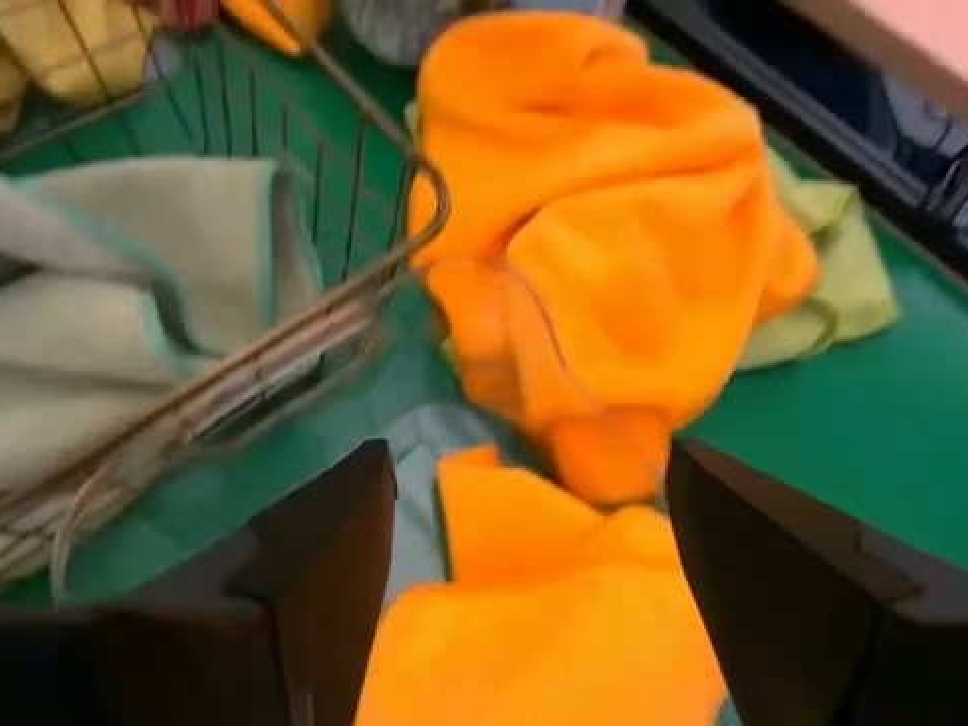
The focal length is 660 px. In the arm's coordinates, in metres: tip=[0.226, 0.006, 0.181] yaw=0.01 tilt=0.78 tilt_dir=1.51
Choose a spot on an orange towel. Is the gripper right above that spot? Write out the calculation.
Orange towel: pixel (543, 626)
Spot straight below the gripper: (475, 572)
Error right in the image ≈ 0.018 m
Error up in the image ≈ -0.019 m
Image right, in the arm's axes = (cos(yaw), sin(yaw)) = (cos(0.01), sin(0.01)) = (1.000, 0.010)
Image up, in the arm's axes = (-sin(yaw), cos(yaw)) = (-0.010, 1.000)
Move = error right × image right + error up × image up = 0.018 × (1.000, 0.010) + (-0.019) × (-0.010, 1.000) = (0.018, -0.019) m
Goal = tip + move = (0.226, 0.006) + (0.018, -0.019) = (0.244, -0.013) m
Distance to move = √(0.018² + (-0.019)²) = 0.026 m
Lined up (within 0.02 m)? 0.026 ≥ 0.02, so no
